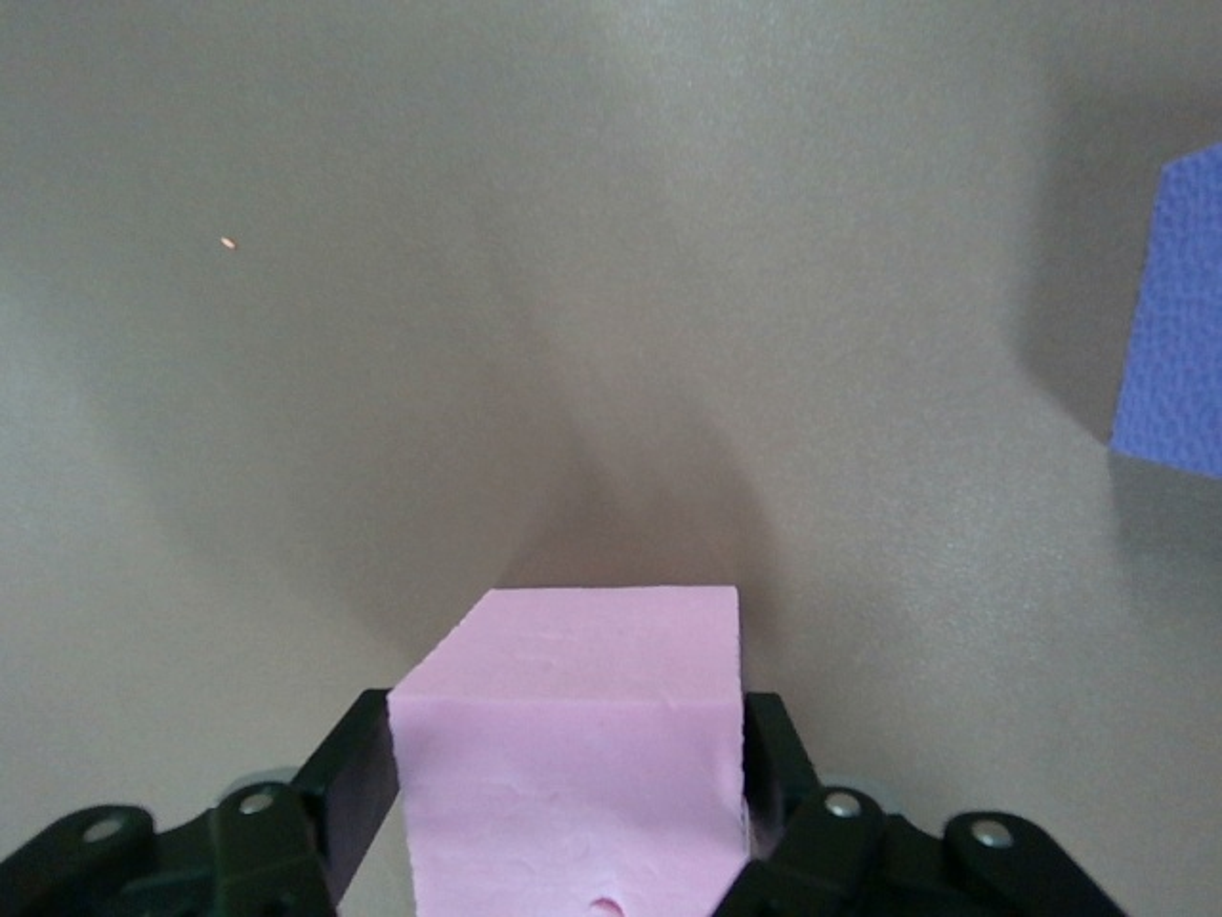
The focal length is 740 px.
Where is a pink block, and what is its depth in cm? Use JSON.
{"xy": [573, 765], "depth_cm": 12.3}
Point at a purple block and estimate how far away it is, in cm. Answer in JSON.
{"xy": [1175, 323], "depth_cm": 14.4}
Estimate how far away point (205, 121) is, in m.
0.18
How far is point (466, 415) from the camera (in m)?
0.18
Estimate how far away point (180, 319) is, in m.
0.19
